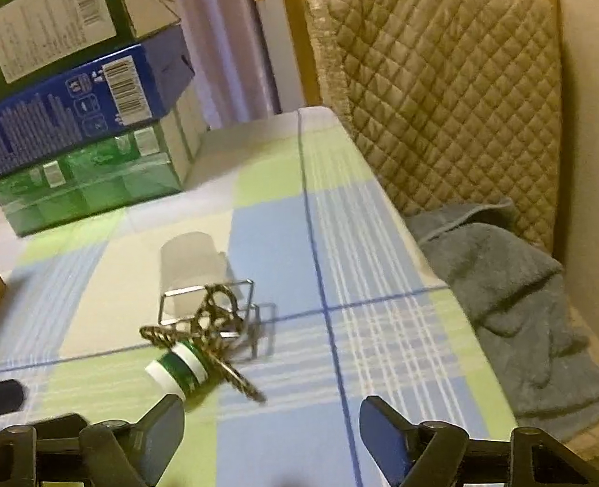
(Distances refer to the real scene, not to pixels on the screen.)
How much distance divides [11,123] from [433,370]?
0.517m

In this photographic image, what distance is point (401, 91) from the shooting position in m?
0.606

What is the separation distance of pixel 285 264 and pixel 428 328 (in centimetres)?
13.3

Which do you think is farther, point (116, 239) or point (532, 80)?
point (532, 80)

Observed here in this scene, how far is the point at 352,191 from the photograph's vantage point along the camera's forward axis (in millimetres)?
433

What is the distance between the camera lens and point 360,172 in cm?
46.6

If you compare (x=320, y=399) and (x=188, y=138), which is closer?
(x=320, y=399)

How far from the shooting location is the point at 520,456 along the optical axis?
0.228ft

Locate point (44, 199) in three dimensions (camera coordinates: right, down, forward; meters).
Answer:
(-0.328, -0.066, 0.489)

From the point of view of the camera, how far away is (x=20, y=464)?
60mm

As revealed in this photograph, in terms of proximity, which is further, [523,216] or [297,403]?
[523,216]

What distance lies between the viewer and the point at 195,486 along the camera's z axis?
0.202 meters

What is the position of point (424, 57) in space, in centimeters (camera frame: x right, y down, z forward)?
(18.8, -28.1, 58.8)

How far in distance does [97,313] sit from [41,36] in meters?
0.319

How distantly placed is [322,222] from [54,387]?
272 mm

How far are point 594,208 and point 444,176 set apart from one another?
321 millimetres

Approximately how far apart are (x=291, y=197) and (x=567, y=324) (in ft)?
1.511

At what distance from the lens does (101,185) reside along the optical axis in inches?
19.17

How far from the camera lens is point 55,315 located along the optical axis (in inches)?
14.11

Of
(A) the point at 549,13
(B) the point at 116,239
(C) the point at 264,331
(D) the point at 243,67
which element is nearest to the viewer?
(C) the point at 264,331

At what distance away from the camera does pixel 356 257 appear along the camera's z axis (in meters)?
0.346

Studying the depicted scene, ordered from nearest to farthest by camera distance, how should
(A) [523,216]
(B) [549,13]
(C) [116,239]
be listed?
1. (C) [116,239]
2. (B) [549,13]
3. (A) [523,216]

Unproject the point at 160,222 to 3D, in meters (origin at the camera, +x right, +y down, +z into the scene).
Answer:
(-0.151, -0.025, 0.457)
